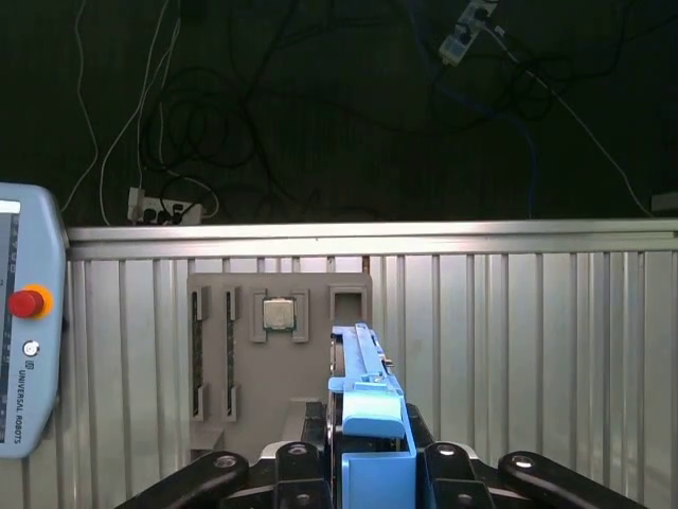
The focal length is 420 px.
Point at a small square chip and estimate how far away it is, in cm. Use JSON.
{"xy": [280, 314], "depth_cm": 45.6}
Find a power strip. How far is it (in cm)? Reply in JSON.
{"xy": [159, 207], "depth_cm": 127.1}
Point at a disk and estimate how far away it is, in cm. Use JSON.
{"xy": [366, 408], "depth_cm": 12.3}
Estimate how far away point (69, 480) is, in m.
0.480
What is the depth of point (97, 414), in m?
0.478
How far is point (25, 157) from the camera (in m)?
1.313
